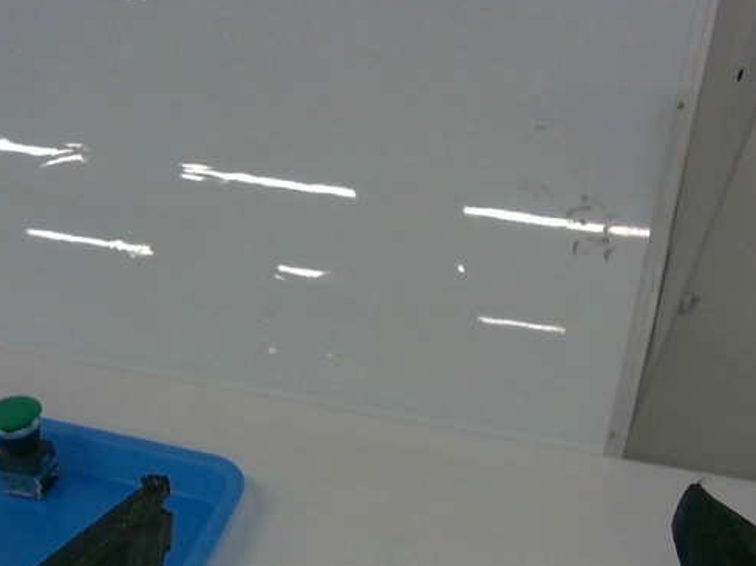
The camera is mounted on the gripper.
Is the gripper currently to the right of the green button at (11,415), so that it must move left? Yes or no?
Yes.
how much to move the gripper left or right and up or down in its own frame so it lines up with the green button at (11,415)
Left: 10.5 inches; down: 7.1 inches.
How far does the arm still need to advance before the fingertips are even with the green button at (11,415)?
11.2 inches.
